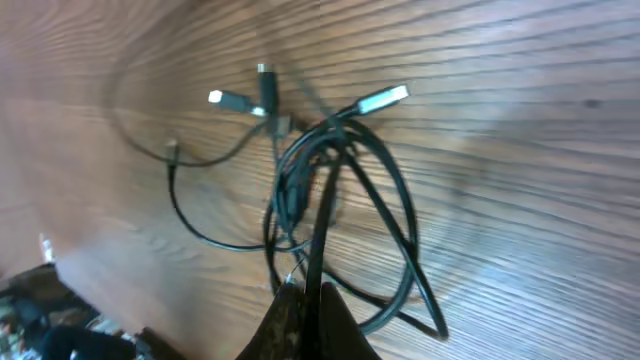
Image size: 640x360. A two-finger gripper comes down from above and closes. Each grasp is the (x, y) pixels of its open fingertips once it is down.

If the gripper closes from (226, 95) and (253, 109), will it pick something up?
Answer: No

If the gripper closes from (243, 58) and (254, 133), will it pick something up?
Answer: No

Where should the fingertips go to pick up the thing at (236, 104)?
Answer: [[233, 121], [235, 78]]

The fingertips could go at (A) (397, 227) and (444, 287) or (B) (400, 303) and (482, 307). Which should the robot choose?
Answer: B

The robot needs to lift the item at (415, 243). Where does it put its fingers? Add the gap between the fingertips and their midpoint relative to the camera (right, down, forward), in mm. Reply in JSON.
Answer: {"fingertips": [[399, 253], [440, 250]], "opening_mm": 28, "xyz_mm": [67, 48, 211]}

